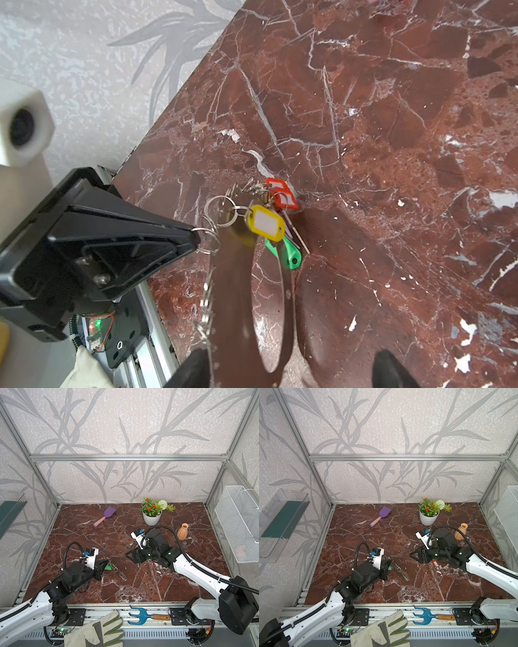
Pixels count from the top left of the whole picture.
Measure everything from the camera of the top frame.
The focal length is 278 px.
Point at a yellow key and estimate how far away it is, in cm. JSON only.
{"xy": [265, 222], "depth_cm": 23.7}
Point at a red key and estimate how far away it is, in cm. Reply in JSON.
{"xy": [282, 198], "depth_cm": 28.0}
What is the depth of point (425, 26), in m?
0.319
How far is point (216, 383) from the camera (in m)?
0.156
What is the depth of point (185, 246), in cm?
18.9
